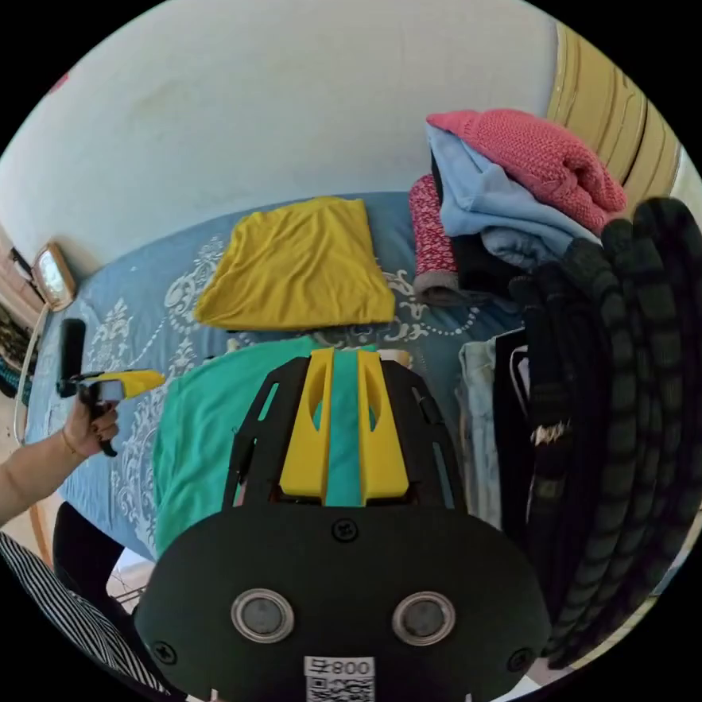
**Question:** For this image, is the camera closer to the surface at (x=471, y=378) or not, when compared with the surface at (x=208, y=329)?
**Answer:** yes

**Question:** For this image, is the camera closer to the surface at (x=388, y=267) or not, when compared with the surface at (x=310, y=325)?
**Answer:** no

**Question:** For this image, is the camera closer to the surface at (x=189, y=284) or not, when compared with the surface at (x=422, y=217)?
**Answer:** no

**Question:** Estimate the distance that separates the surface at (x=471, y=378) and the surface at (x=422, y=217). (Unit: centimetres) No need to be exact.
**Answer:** 40 cm

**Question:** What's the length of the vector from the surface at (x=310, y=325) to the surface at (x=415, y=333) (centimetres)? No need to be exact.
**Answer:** 21 cm

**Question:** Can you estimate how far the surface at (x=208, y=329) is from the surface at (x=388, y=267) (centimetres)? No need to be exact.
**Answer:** 45 cm

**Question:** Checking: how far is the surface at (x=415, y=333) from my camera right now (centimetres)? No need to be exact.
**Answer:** 44 cm

